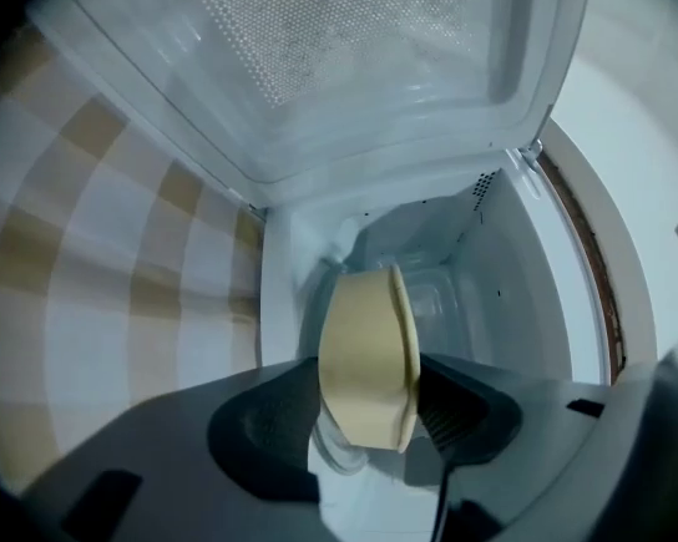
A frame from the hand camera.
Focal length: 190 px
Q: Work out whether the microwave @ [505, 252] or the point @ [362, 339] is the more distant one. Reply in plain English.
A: The microwave, by depth.
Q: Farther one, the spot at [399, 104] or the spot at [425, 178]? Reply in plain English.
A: The spot at [425, 178].
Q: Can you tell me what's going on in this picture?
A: A gripper holds a pale yellow object with a rim in front of an open white microwave, with checkered fabric off to the left.
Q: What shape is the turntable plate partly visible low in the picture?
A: Round
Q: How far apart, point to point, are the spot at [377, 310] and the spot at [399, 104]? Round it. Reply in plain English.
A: My estimate is 12 centimetres.
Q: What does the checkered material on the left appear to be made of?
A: Fabric
